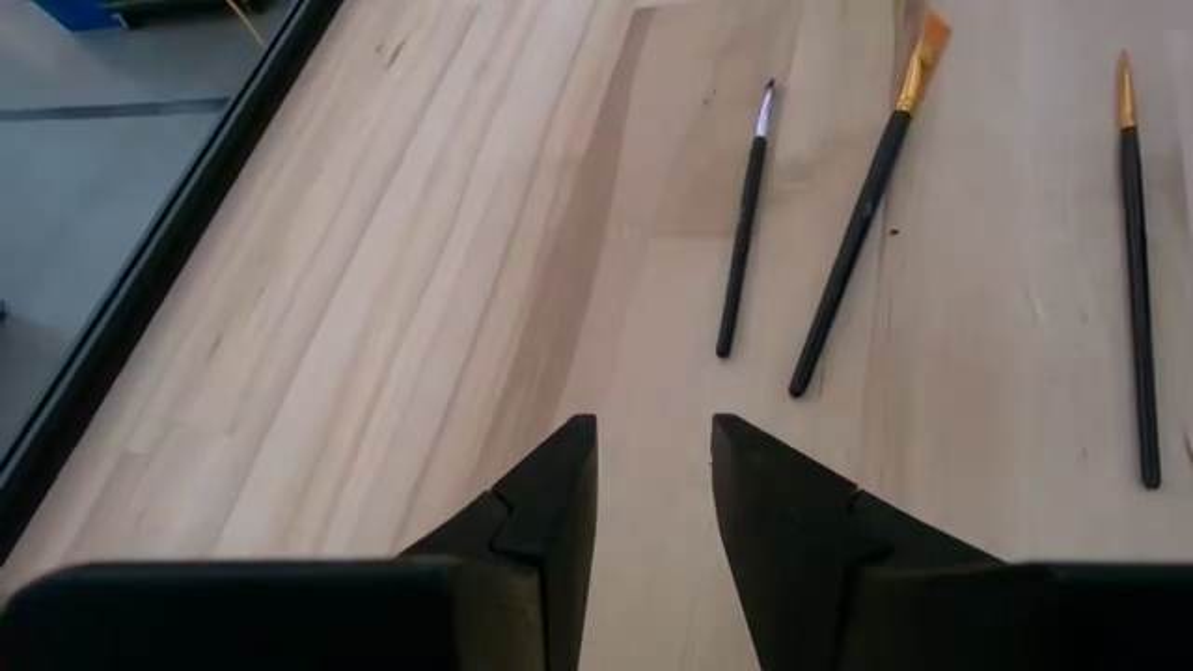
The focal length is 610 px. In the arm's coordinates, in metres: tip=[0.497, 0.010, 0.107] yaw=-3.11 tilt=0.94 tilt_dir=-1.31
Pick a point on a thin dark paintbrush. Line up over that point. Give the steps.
Thin dark paintbrush: at (934, 34)
Where the gripper would land: (732, 563)
Error right in the picture ≈ 0.115 m
Error up in the picture ≈ 0.210 m
Picture right, in the arm's axes = (cos(yaw), sin(yaw)) = (cos(-3.11), sin(-3.11)) = (-1.000, -0.032)
Picture up, in the arm's axes = (-sin(yaw), cos(yaw)) = (0.032, -1.000)
Move = error right * picture right + error up * picture up = 0.115 * (-1.000, -0.032) + 0.210 * (0.032, -1.000) = (-0.108, -0.214) m
Goal = tip + move = (0.497, 0.010) + (-0.108, -0.214) = (0.389, -0.204) m
Distance to move = sqrt((-0.108)^2 + (-0.214)^2) = 0.240 m
Lined up already (within 0.02 m)? 0.240 >= 0.02, so no
